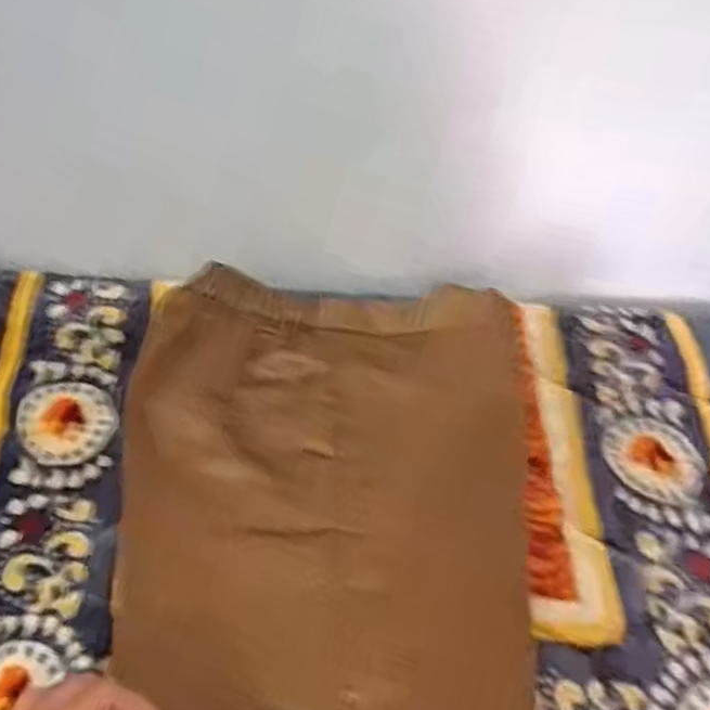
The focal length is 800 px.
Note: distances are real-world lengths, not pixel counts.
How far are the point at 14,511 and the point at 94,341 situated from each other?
16.7 cm

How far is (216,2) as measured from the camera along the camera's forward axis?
2.099ft

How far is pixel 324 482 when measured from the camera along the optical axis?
611 mm

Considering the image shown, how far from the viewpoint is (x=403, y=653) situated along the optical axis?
578 millimetres

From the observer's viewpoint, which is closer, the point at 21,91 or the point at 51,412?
the point at 21,91

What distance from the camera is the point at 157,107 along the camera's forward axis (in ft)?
2.08

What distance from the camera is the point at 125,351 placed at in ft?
2.23

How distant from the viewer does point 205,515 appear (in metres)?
0.57

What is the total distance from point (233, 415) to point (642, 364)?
0.36 meters

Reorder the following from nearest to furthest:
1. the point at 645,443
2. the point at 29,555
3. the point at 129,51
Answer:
the point at 29,555, the point at 129,51, the point at 645,443

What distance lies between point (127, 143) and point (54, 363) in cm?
19.3

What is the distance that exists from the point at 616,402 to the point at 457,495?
7.30 inches

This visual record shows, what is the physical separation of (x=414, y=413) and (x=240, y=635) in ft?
0.72

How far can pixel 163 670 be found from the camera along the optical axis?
534 millimetres

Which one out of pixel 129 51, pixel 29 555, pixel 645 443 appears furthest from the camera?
pixel 645 443

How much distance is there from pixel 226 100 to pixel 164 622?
1.363ft

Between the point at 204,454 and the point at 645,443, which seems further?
the point at 645,443

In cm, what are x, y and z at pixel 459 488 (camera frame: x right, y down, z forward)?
(7.7, 10.3, 62.5)

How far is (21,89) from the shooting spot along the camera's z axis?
0.57 metres

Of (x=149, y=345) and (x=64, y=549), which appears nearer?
(x=64, y=549)

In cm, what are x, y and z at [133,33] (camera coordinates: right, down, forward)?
(-17.5, -25.2, 61.5)

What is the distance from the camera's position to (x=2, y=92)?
22.11 inches

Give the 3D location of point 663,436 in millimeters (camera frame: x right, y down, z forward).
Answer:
(248, 67, 690)
